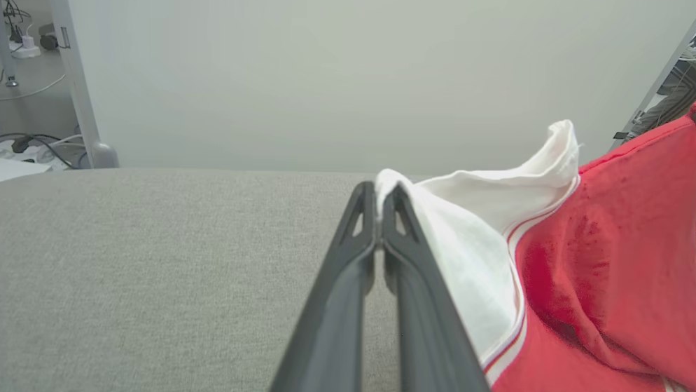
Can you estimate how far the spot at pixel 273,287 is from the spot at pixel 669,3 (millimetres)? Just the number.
905
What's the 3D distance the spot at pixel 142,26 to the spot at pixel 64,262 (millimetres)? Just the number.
405
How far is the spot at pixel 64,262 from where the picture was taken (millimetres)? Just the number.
323
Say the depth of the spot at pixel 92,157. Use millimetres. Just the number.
679
